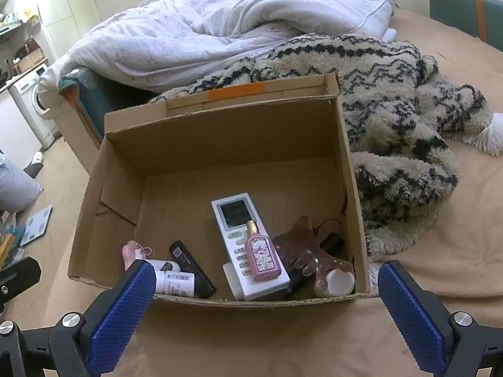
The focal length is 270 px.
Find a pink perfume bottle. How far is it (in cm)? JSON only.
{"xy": [265, 265], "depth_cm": 22.5}
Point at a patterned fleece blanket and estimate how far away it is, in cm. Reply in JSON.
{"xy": [400, 107], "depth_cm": 33.3}
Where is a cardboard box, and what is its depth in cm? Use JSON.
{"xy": [274, 141], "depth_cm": 30.9}
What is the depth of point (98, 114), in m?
0.55
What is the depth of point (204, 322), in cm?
25.0
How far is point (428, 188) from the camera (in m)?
0.24
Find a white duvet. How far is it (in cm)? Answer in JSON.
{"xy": [138, 44], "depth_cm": 50.2}
